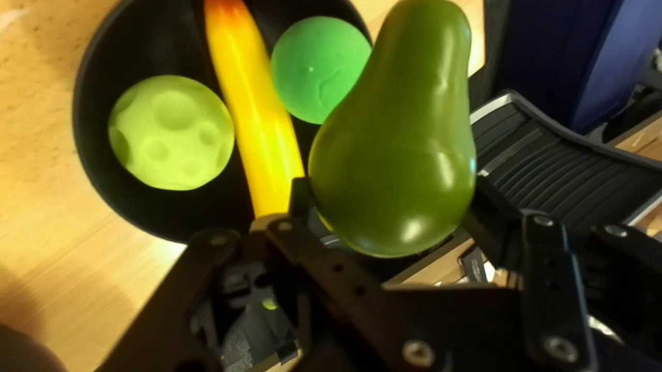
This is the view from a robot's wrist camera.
closer one? the banana located at column 261, row 113 / the surface at column 486, row 196
Answer:
the surface at column 486, row 196
Check whether the surface at column 205, row 57 lies at a greater depth than the dimpled yellow-green ball located at column 170, row 135.
Answer:
yes
The surface at column 642, row 298 or the surface at column 72, row 17: which one is nearer the camera?
Answer:
the surface at column 642, row 298
Camera-to-green ball located at column 315, row 66 range?
Answer:
205 millimetres
